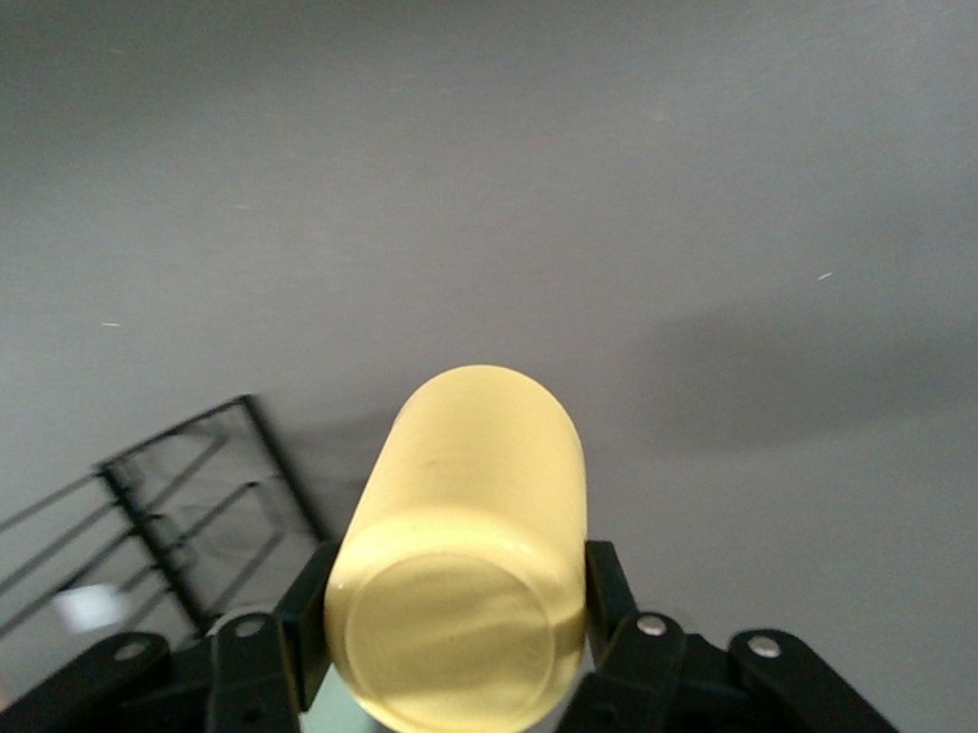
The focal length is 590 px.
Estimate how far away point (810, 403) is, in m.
0.338
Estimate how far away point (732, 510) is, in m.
0.363
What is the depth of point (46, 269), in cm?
39.0
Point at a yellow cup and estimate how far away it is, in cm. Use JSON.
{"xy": [456, 587], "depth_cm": 12.2}
